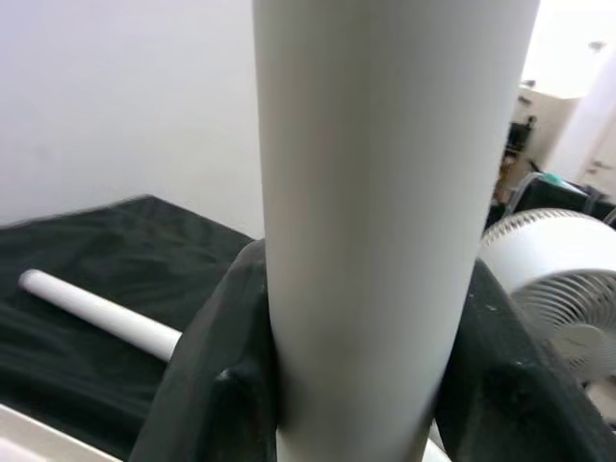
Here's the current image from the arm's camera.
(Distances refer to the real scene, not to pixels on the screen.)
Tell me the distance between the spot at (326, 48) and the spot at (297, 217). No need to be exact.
About 22 mm.

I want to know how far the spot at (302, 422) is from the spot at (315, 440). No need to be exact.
Somewhere around 4 mm.

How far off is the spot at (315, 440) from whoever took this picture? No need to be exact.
That's 66 mm.

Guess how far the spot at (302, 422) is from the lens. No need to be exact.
It's about 65 mm away.

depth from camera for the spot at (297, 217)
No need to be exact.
54 mm from the camera.

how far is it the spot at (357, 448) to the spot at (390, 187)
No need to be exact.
roughly 45 mm

